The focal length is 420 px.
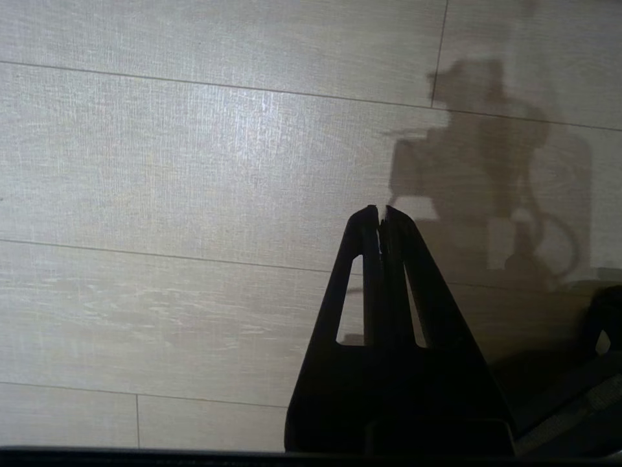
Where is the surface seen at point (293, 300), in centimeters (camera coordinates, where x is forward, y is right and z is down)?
(51.2, -2.0, 8.1)

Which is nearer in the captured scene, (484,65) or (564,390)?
(564,390)

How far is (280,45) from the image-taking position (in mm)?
434

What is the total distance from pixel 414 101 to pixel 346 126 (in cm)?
7.7

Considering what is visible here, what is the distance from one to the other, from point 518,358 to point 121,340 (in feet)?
1.649

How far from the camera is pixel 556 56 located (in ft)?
1.364

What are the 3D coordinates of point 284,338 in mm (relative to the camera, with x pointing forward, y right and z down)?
(528, -32, 130)

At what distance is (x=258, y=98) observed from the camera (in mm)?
450

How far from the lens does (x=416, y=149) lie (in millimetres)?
453

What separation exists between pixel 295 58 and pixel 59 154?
280mm

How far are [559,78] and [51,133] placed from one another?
1.793 feet

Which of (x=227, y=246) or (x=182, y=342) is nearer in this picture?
(x=227, y=246)

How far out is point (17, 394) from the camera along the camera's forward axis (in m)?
0.580

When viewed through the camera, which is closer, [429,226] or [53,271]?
[429,226]

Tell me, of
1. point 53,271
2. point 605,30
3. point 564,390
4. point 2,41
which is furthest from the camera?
point 53,271

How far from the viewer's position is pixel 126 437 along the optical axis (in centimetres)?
58.8

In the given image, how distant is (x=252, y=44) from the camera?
436 millimetres

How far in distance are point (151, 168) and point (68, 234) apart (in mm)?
132

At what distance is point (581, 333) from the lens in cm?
49.8

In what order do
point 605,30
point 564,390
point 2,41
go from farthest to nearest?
point 2,41 > point 605,30 > point 564,390

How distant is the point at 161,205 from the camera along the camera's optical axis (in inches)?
19.30

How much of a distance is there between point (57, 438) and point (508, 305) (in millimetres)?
627

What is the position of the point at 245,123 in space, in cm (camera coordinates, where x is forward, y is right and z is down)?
(45.9, -6.9, -11.8)
